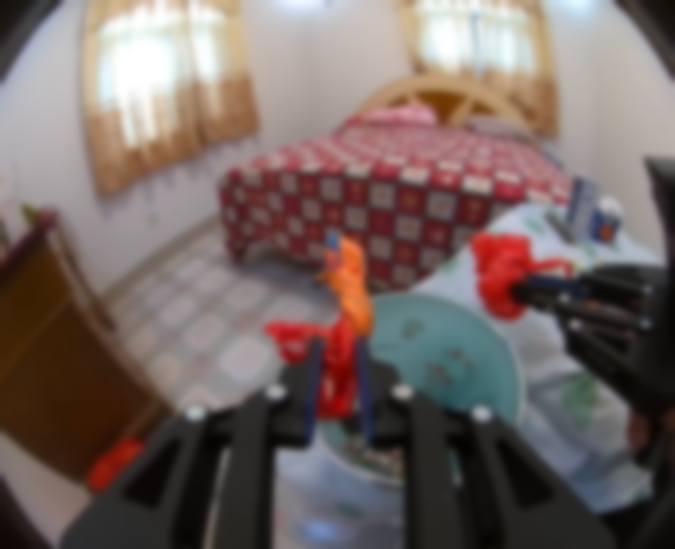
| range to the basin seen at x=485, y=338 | 25.8 cm |
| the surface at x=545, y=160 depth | 100.3 cm |
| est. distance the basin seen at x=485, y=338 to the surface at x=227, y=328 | 109.1 cm |
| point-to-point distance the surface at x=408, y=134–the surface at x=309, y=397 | 178.3 cm |
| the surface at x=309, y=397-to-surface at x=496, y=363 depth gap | 16.2 cm |
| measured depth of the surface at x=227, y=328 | 110.0 cm |
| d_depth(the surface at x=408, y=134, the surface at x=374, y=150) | 44.5 cm |
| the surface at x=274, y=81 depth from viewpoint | 200.3 cm |
